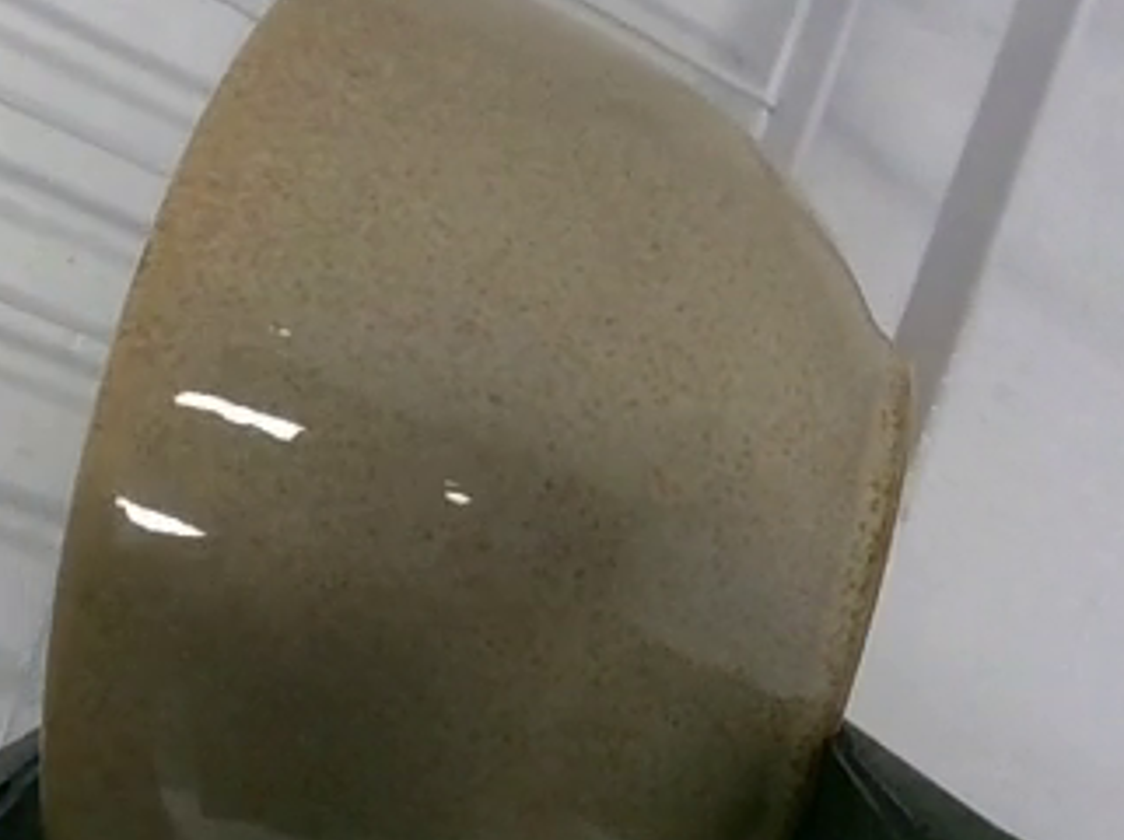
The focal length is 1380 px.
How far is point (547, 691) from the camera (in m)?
0.117
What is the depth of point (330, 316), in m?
0.112
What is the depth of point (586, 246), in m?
0.120
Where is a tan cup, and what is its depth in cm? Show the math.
Pixel: (491, 481)
Endpoints: (99, 414), (866, 621)
Size in the image = √((866 - 99)² + (621 - 414)²) = 794 px
True size ≈ 7.1 cm
Depth = focal length · true size / size in the image = 1380 · 7.1 / 794 = 12.3 cm
